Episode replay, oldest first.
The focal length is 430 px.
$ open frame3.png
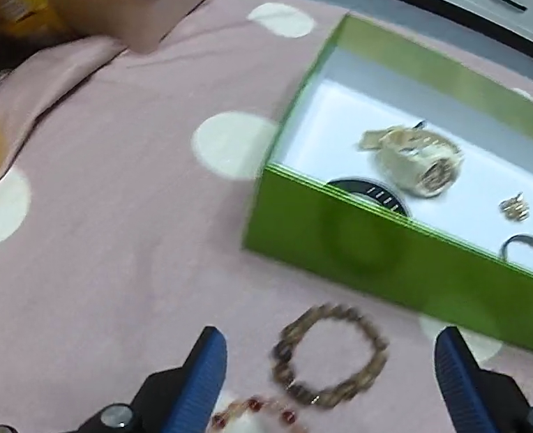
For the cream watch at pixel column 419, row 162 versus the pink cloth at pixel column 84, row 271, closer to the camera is the pink cloth.
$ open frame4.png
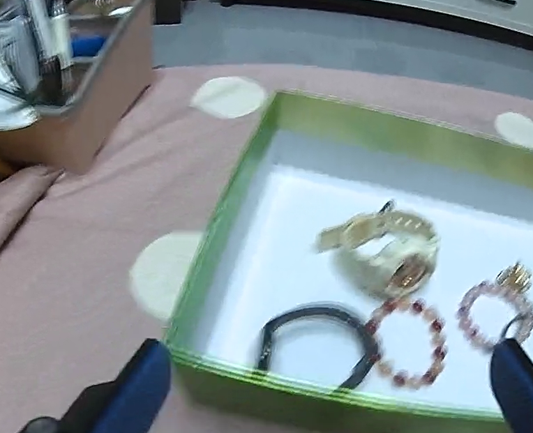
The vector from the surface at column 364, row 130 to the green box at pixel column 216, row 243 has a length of 144 mm.
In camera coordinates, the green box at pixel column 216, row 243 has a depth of 220 mm.
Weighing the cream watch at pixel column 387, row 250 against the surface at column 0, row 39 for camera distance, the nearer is the cream watch at pixel column 387, row 250.
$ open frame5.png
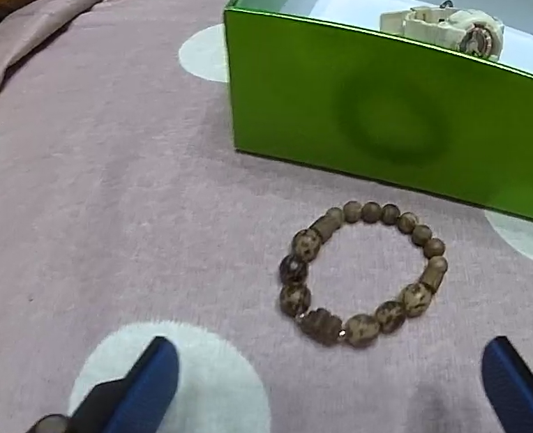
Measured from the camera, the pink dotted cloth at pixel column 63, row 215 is 178 mm away.
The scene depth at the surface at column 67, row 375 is 137 mm.
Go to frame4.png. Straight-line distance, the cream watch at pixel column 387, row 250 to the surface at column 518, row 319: 112 mm.
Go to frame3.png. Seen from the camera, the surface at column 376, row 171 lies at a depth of 318 mm.
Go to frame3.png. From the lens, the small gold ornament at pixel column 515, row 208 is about 316 mm away.
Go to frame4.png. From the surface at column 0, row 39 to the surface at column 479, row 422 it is 435 mm.
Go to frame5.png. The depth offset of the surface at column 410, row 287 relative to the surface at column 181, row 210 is -32 mm.
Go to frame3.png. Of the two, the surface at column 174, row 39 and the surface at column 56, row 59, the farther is the surface at column 174, row 39.
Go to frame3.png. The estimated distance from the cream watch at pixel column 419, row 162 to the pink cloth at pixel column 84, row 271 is 229 mm.
